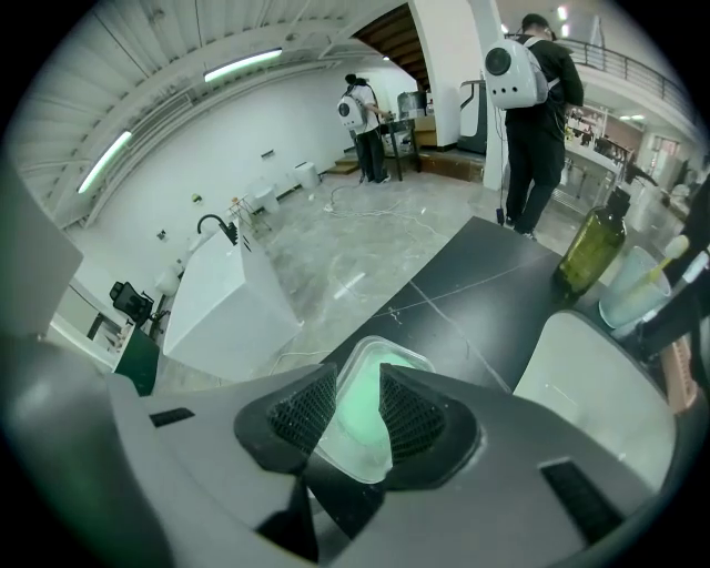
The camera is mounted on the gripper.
- Can the camera see the dark counter right now? (yes/no)
= Yes
- Distance of the spot at column 488, row 334 from the lens? Measure in feet. Digits only.
= 0.6
